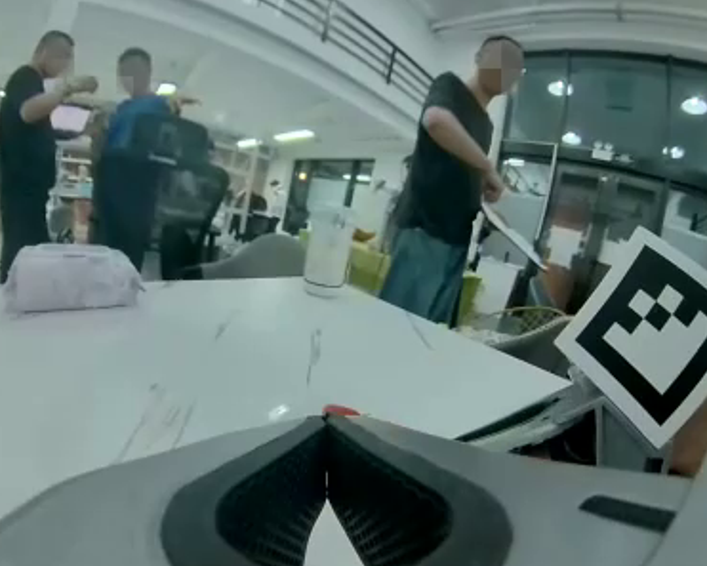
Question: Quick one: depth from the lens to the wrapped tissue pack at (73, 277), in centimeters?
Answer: 25.0 cm

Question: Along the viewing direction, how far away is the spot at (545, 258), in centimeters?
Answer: 418.5 cm

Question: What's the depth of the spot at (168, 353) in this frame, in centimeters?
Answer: 25.5 cm

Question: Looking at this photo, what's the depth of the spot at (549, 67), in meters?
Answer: 3.776 m

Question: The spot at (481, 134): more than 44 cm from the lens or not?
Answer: yes

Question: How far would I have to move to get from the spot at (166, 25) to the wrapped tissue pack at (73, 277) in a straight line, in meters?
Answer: 3.168 m

